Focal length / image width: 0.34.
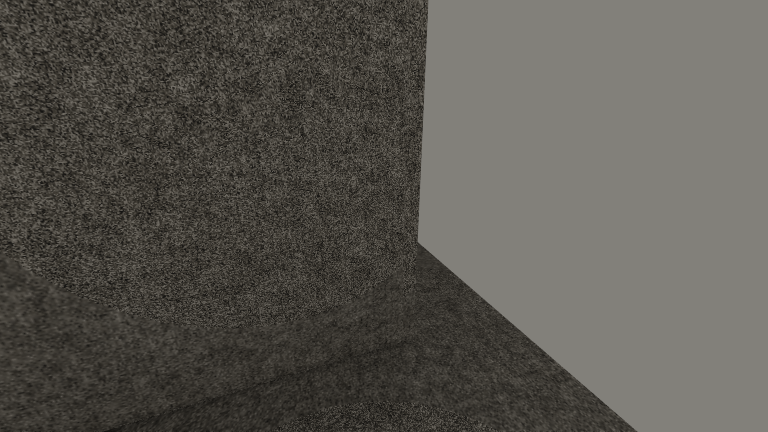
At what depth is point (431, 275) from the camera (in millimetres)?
2899

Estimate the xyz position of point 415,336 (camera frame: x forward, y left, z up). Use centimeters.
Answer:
(210.9, -23.5, -89.8)

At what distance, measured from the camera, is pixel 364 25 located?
1312mm

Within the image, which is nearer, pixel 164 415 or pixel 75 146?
pixel 75 146

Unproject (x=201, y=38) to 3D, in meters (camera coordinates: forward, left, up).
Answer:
(1.120, 0.722, 0.702)

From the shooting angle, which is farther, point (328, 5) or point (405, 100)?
point (405, 100)

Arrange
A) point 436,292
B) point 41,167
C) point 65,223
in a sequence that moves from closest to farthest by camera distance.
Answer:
point 41,167, point 65,223, point 436,292

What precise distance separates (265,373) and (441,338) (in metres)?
1.205

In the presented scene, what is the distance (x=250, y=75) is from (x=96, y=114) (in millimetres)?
583

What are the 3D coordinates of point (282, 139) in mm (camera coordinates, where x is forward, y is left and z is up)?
(1342, 481, 363)

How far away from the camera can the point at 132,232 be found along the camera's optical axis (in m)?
1.245

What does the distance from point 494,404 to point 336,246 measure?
1.277 metres

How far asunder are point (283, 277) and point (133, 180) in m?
0.793

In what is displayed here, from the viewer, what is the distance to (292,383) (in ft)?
5.719

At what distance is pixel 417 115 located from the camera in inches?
60.87

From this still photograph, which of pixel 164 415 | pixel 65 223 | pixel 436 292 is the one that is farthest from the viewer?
pixel 436 292

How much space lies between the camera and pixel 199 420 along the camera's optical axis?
1534 mm

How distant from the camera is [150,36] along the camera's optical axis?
1.065 m

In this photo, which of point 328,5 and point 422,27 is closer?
point 328,5

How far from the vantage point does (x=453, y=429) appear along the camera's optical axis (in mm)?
1490

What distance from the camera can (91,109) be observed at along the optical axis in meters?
1.071

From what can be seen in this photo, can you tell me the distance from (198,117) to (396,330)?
1.709 meters

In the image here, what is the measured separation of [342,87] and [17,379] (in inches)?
77.85
